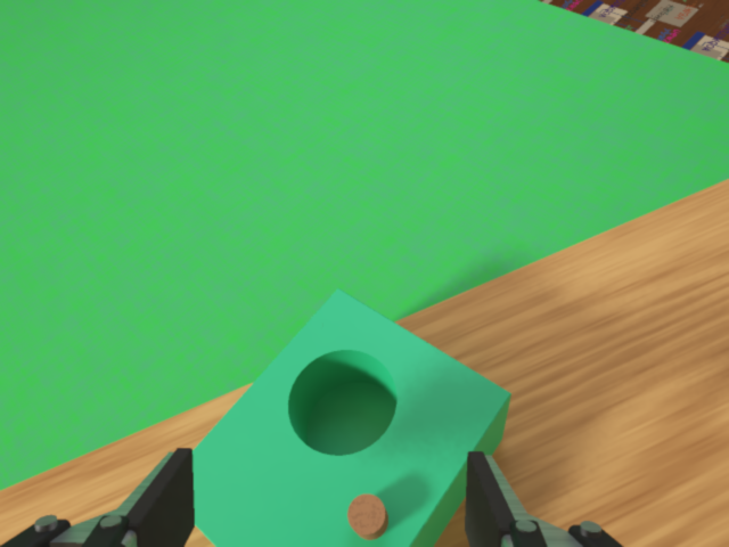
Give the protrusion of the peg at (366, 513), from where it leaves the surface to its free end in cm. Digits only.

1.1

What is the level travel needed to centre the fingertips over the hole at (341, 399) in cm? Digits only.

4.5

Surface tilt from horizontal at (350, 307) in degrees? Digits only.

0

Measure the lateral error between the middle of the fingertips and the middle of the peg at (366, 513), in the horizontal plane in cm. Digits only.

0.8

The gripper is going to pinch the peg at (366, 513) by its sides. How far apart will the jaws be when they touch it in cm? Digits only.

1.3

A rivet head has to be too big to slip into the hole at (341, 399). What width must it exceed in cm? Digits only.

4.6

